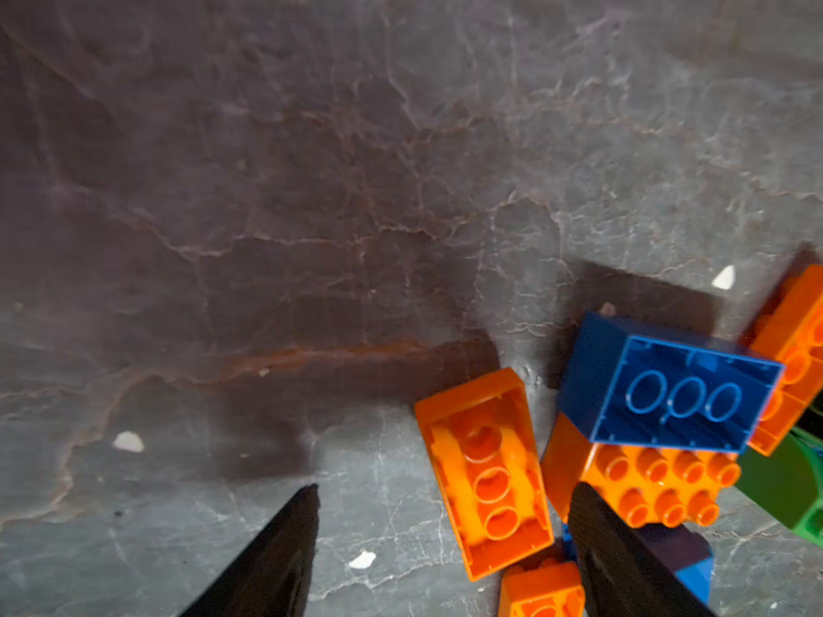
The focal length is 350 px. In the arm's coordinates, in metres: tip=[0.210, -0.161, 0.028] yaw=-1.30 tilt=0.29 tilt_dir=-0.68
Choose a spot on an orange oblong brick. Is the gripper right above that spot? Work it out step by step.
Orange oblong brick: at (662, 485)
Going straight down, the gripper lands at: (434, 482)
Gap right in the picture ≈ 0.077 m
Gap up in the picture ≈ -0.013 m
Picture right, in the arm's axes = (cos(yaw), sin(yaw)) = (cos(-1.30), sin(-1.30)) = (0.267, -0.964)
Picture up, in the arm's axes = (-sin(yaw), cos(yaw)) = (0.964, 0.267)
Move = gap right · picture right + gap up · picture up = 0.077 · (0.267, -0.964) + (-0.013) · (0.964, 0.267) = (0.008, -0.078) m
New position = tip + move = (0.210, -0.161) + (0.008, -0.078) = (0.218, -0.239) m
Length of the move = √(0.008² + (-0.078)²) = 0.078 m
Lined up (within 0.02 m)? 0.078 ≥ 0.02, so no
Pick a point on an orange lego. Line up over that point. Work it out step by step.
Orange lego: at (473, 420)
Going straight down, the gripper lands at: (434, 482)
Gap right in the picture ≈ 0.012 m
Gap up in the picture ≈ 0.016 m
Picture right, in the arm's axes = (cos(yaw), sin(yaw)) = (cos(-1.30), sin(-1.30)) = (0.267, -0.964)
Picture up, in the arm's axes = (-sin(yaw), cos(yaw)) = (0.964, 0.267)
Move = gap right · picture right + gap up · picture up = 0.012 · (0.267, -0.964) + 0.016 · (0.964, 0.267) = (0.019, -0.007) m
New position = tip + move = (0.210, -0.161) + (0.019, -0.007) = (0.229, -0.168) m
Length of the move = √(0.019² + (-0.007)²) = 0.02025 m
Lined up already (within 0.02 m)? 0.02025 ≥ 0.02, so no
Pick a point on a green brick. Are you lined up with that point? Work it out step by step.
Green brick: at (789, 481)
Going straight down, the gripper lands at: (434, 482)
Gap right in the picture ≈ 0.143 m
Gap up in the picture ≈ -0.026 m
Picture right, in the arm's axes = (cos(yaw), sin(yaw)) = (cos(-1.30), sin(-1.30)) = (0.267, -0.964)
Picture up, in the arm's axes = (-sin(yaw), cos(yaw)) = (0.964, 0.267)
Move = gap right · picture right + gap up · picture up = 0.143 · (0.267, -0.964) + (-0.026) · (0.964, 0.267) = (0.013, -0.145) m
New position = tip + move = (0.210, -0.161) + (0.013, -0.145) = (0.223, -0.306) m
Length of the move = √(0.013² + (-0.145)²) = 0.146 m
Lined up (within 0.02 m)? 0.146 ≥ 0.02, so no
